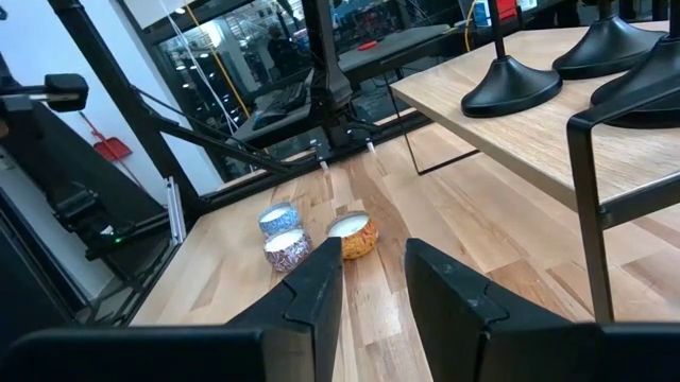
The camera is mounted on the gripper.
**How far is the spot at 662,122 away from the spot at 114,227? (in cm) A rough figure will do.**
The distance is about 99 centimetres.

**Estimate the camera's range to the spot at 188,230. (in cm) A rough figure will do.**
Somewhere near 75 centimetres.

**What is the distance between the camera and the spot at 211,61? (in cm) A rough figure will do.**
Around 347 centimetres.

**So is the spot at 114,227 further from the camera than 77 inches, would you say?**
no

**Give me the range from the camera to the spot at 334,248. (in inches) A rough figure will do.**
It's roughly 4 inches from the lens.

